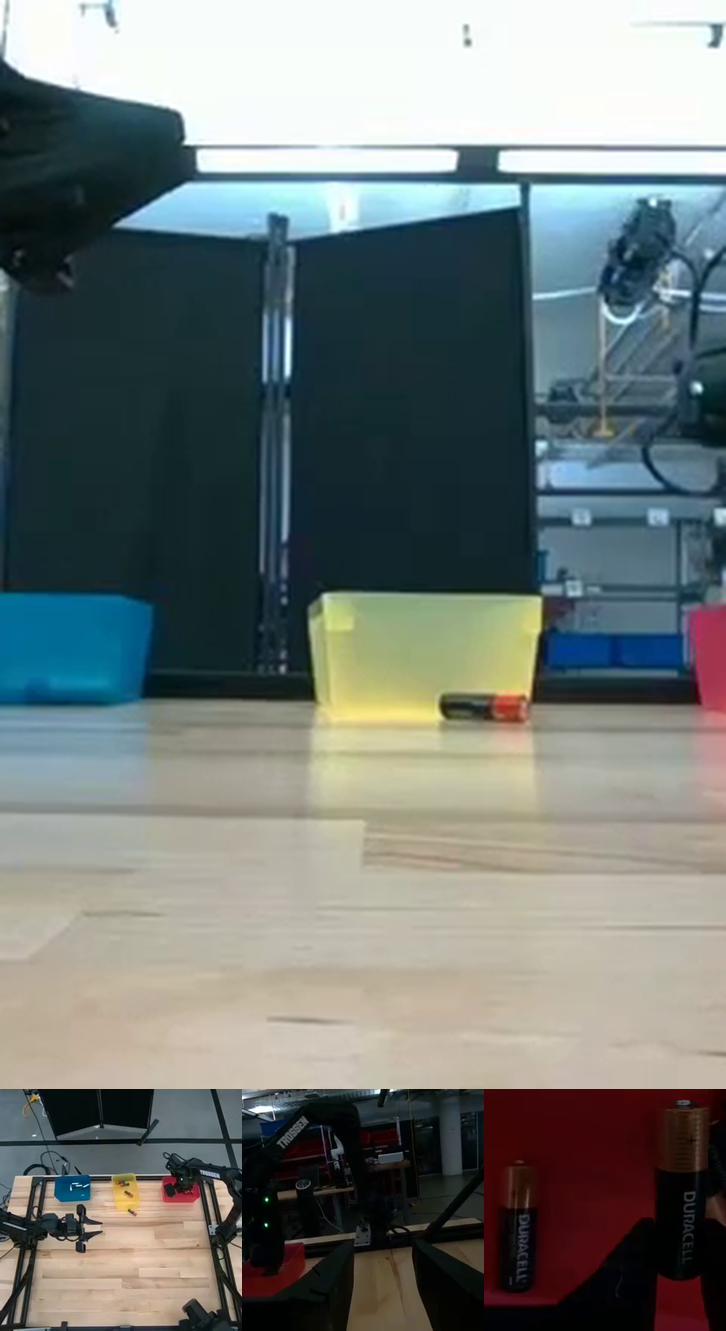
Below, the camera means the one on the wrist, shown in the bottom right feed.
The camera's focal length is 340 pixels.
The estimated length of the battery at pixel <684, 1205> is 0.049 m.
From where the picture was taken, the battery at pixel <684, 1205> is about 0.093 m away.
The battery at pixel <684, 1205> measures 0.014 m across.
